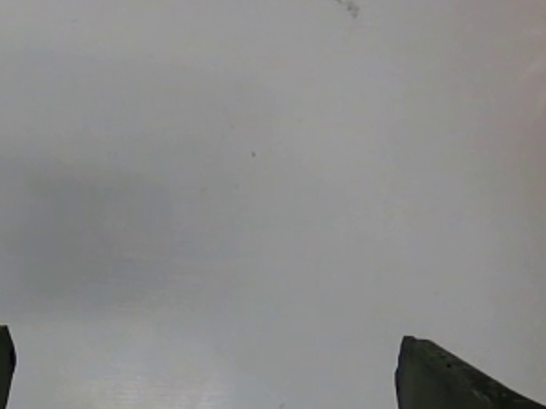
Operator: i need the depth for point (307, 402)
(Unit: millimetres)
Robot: 507mm
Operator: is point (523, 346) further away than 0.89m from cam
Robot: nope
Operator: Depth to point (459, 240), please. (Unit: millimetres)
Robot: 558mm
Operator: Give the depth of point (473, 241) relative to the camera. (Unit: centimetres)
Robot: 56.6cm
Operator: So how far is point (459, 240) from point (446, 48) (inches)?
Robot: 5.6in
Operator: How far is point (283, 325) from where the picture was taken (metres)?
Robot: 0.487m
